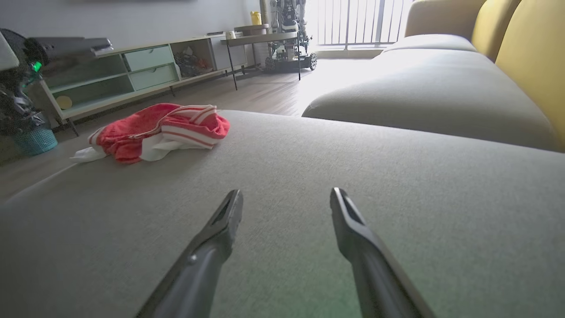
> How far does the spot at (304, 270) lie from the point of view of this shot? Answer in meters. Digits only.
0.155
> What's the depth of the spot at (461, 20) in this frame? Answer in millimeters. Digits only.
1904
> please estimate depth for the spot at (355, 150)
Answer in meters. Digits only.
0.278
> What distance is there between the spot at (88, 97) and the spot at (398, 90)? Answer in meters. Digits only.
2.297
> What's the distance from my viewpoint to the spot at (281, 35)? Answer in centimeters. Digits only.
222.8
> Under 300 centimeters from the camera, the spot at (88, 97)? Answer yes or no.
Yes
